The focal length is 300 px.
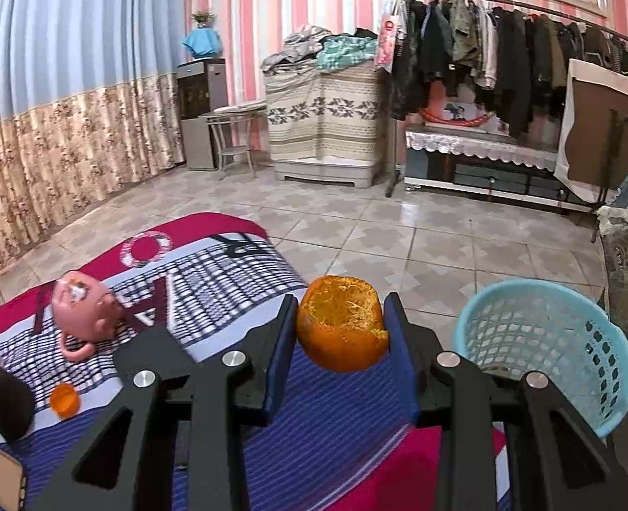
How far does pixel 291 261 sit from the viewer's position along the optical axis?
131.4 centimetres

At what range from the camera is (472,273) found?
3.756 ft

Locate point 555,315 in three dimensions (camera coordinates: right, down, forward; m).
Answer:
(0.341, 0.096, 0.326)

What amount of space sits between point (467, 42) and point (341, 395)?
1749 millimetres

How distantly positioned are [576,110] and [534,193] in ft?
2.25

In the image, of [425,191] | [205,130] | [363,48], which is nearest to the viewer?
[363,48]

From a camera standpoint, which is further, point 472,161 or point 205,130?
point 205,130

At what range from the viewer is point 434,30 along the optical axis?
1242mm

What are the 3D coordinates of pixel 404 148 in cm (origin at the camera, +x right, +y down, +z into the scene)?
(61.4, -72.2, 190.7)

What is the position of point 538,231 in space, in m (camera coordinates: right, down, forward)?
(1.275, -0.111, 1.380)

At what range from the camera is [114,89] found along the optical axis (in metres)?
1.83

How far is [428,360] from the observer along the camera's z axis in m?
0.07

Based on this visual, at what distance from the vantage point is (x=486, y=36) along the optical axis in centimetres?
113.6

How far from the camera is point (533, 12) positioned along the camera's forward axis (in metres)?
1.03

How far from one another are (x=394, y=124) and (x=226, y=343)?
1992 mm

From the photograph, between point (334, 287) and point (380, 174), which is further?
point (380, 174)

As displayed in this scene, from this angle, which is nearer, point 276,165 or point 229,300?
point 229,300

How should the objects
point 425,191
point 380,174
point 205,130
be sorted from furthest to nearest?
point 205,130
point 380,174
point 425,191

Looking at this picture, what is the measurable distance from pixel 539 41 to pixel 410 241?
1.40 m

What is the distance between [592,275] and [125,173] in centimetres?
335.1

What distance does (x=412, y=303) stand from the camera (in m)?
1.04

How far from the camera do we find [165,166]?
2580mm

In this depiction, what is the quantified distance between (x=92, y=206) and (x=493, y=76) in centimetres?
300.5
